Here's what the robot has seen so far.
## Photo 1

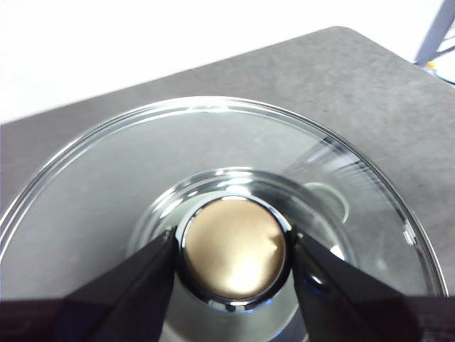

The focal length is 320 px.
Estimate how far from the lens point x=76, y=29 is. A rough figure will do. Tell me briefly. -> Looks like 592 millimetres.
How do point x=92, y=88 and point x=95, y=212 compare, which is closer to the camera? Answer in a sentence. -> It's point x=95, y=212.
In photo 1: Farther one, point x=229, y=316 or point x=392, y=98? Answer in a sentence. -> I'd go with point x=392, y=98.
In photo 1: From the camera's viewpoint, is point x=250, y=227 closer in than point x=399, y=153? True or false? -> true
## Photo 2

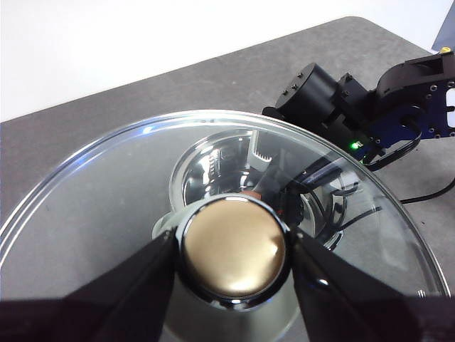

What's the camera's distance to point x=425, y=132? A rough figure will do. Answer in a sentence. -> Its depth is about 321 millimetres.
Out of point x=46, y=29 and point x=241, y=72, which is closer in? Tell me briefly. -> Looks like point x=46, y=29.
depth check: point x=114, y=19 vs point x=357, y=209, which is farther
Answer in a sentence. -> Point x=114, y=19 sits farther back.
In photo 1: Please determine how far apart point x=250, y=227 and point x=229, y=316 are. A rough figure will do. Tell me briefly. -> Looks like 53 millimetres.
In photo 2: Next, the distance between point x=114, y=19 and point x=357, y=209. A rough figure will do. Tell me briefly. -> Around 699 millimetres, point to point.
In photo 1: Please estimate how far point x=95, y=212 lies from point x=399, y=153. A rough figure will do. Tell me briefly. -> Around 578 millimetres, point to point.
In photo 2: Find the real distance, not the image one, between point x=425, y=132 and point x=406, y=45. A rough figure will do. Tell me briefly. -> Approximately 771 millimetres.
